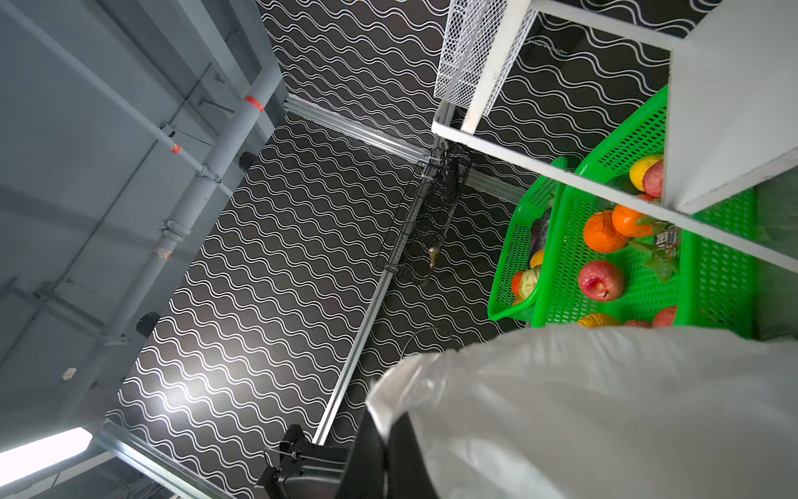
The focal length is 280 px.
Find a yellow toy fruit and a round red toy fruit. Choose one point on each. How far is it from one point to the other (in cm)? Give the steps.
Yellow toy fruit: pixel (644, 163), depth ≈ 42.9 cm
Round red toy fruit: pixel (602, 283), depth ≈ 43.5 cm
Offset across the image ≈ 18.3 cm
Depth offset = 43.5 − 42.9 = 0.6 cm
Straight-line distance = √(offset across the image² + depth offset²) = √(18.3² + 0.6²) = 18.3 cm
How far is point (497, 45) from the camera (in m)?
0.169
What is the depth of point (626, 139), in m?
0.456
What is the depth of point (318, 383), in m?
0.746
